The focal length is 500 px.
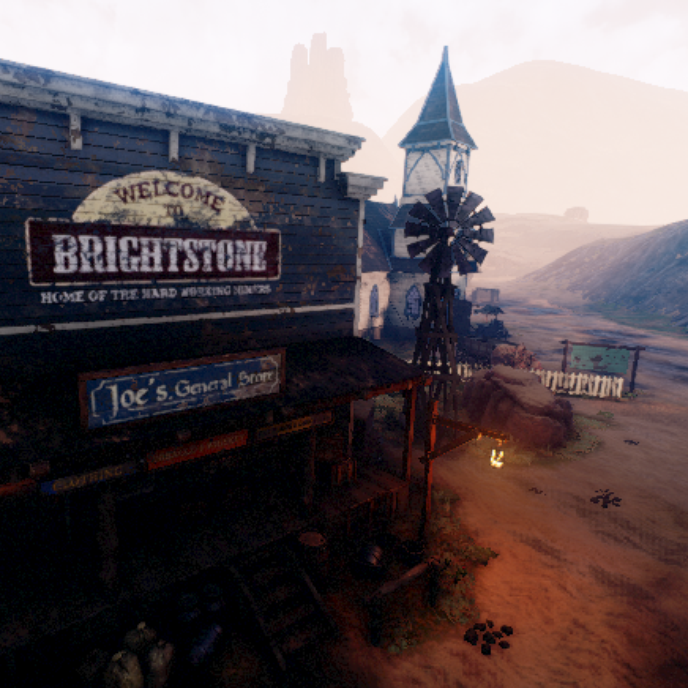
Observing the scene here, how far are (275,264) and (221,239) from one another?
57.1 inches

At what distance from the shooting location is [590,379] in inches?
976

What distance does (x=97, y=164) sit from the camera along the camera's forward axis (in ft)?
26.2

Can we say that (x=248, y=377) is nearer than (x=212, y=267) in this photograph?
Yes

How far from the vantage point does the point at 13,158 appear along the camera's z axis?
7112mm

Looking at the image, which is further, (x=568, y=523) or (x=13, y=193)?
(x=568, y=523)

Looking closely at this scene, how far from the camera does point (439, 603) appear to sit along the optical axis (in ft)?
31.8

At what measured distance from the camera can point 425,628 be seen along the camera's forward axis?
903 centimetres

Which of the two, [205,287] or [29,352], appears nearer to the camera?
[29,352]

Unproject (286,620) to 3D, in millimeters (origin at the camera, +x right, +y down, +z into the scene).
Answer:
(-1004, 4612, 8405)

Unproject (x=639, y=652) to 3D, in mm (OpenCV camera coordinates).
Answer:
(4840, 5117, 9050)

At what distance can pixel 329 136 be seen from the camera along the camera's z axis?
1095 centimetres

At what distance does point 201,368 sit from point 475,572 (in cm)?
719

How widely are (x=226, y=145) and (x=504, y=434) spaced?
7713mm

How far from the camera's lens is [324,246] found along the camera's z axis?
38.8 feet

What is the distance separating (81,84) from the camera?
7.34 meters

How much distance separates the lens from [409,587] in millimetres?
10092

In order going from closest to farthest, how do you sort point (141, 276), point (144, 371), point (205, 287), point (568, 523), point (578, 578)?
1. point (144, 371)
2. point (141, 276)
3. point (205, 287)
4. point (578, 578)
5. point (568, 523)

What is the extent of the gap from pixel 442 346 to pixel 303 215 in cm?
865

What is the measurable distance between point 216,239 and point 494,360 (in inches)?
785

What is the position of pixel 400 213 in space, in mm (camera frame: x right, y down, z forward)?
(3736, -9244, 36251)

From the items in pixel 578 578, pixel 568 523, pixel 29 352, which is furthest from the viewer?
pixel 568 523

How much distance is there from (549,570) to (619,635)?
5.82 feet
